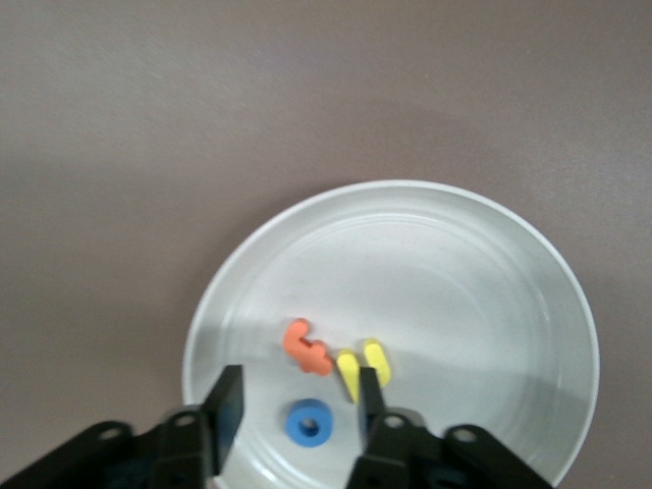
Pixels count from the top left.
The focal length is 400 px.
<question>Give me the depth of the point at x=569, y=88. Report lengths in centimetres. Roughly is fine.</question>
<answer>19 cm.</answer>
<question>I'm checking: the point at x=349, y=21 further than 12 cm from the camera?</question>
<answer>Yes.</answer>
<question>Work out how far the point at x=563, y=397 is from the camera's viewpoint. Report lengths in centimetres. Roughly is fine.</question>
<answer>20 cm.</answer>
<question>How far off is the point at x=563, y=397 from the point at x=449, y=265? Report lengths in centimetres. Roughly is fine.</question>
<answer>9 cm.</answer>
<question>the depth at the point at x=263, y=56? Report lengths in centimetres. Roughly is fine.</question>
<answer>19 cm.</answer>
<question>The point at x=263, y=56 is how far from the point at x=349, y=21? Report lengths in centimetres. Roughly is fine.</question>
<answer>4 cm.</answer>
